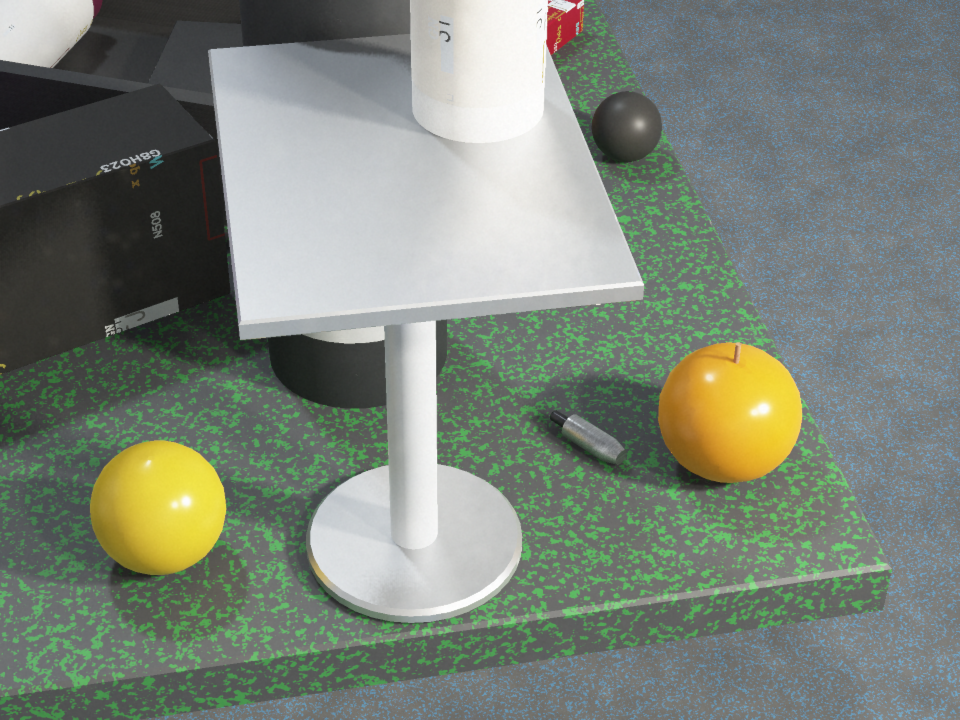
1. Depth estimate for the ball at <626, 126>, please.
1. 99.0 centimeters
2. 174.2 centimeters
1
2. How far does the ball at <626, 126> sit from the plug at <590, 438>?
1. 11.1 centimeters
2. 16.3 centimeters
3. 24.0 centimeters
3
3. What's the depth of the plug at <590, 438> in this frame?
1. 81.9 centimeters
2. 123.0 centimeters
1
4. please estimate depth for point <622, 553>
1. 154.7 centimeters
2. 109.6 centimeters
3. 77.7 centimeters
3
5. Let me check the distance from point <181, 75> to point <25, 434>.
1. 27.6 centimeters
2. 59.0 centimeters
1
6. Give the depth of point <299, 152> relative to the camera.
1. 65.2 centimeters
2. 31.3 centimeters
1
